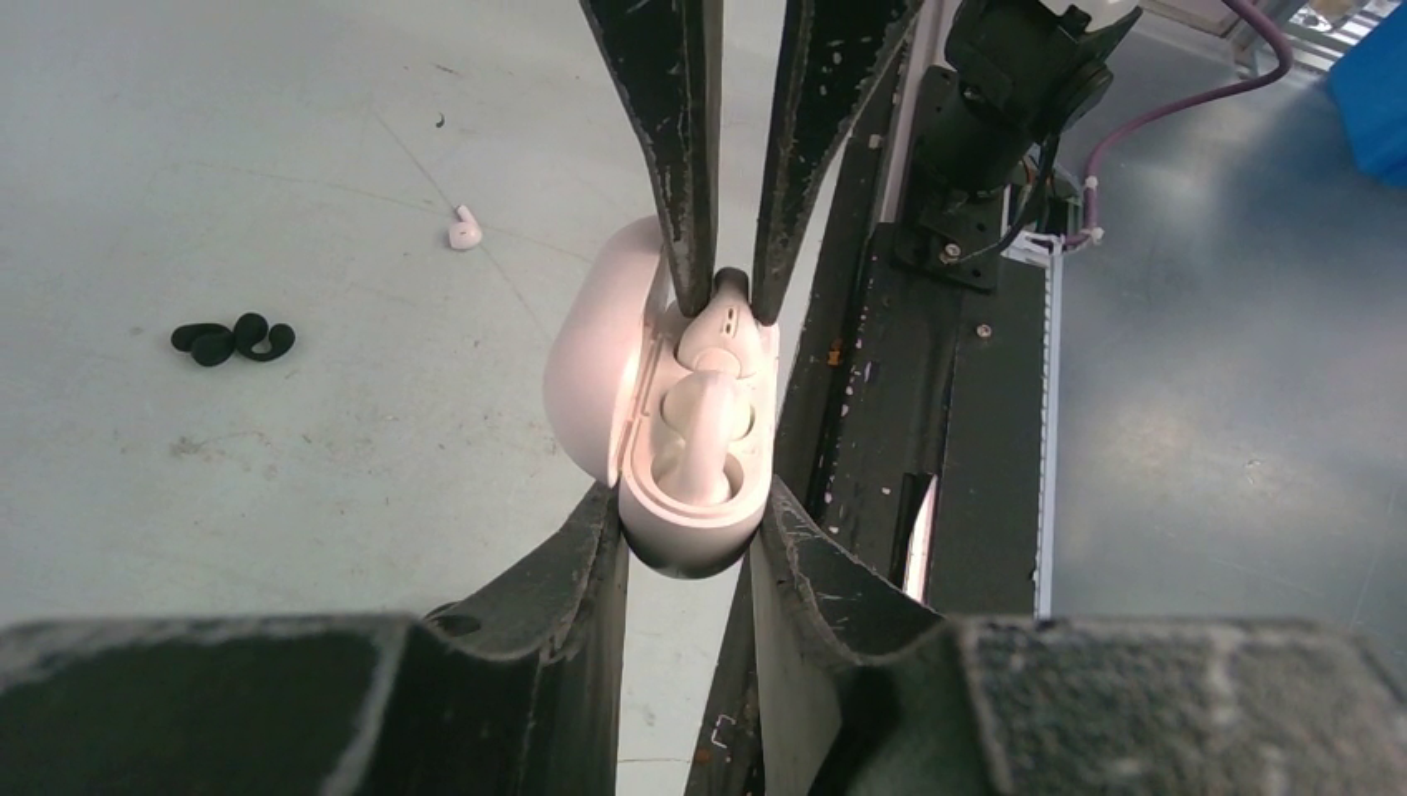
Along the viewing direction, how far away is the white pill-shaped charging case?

Approx. 129 mm

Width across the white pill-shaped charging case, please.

Approx. 41 mm

